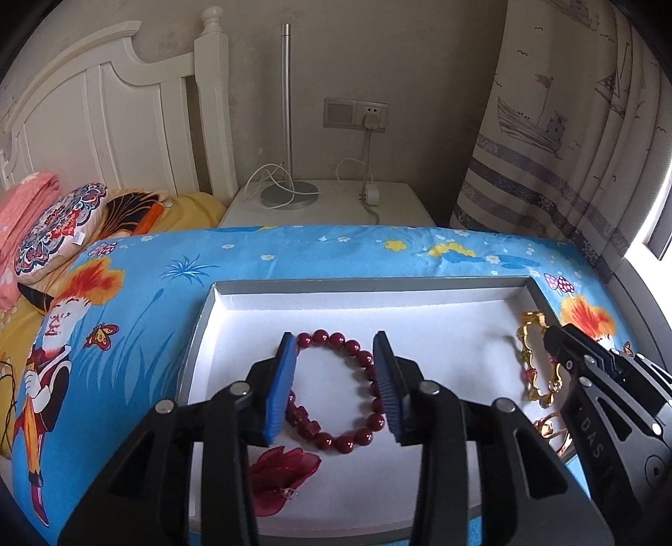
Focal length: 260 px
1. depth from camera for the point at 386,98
approximately 0.584 meters
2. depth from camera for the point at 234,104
approximately 0.565 meters
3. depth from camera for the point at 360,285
approximately 0.196 meters
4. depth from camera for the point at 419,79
approximately 0.537 meters
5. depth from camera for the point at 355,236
approximately 0.274 meters
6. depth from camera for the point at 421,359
approximately 0.176 meters
